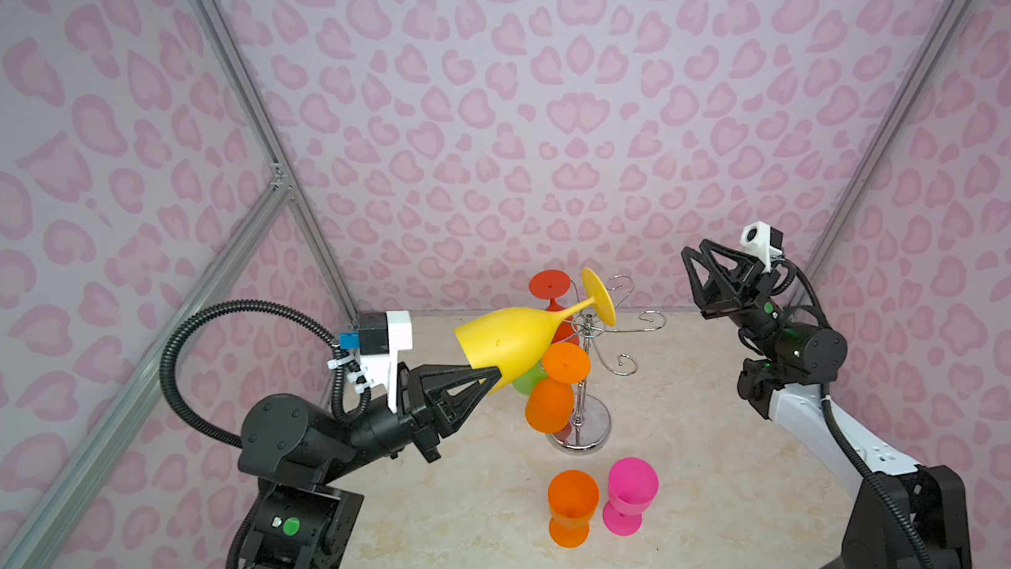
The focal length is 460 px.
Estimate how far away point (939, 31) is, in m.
0.76
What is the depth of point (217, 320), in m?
0.37
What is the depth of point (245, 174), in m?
0.84
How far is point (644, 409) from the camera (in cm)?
104.3
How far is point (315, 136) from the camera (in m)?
0.90
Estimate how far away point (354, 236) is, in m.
1.08
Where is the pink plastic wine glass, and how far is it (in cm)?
(631, 481), 76.1 cm
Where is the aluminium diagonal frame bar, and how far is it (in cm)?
(57, 488), 51.0 cm
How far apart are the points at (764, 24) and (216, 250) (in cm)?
100.4
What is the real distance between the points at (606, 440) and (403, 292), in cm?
65.7
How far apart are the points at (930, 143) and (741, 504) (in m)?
0.74
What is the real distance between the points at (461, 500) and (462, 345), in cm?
53.2
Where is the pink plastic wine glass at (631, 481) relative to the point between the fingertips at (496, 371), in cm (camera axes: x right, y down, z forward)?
19.2, 19.5, 27.7
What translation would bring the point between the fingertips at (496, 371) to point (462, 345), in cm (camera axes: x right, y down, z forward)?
-3.4, -2.7, -1.0
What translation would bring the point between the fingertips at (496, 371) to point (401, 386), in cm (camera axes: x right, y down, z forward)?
-9.0, 1.4, -3.0
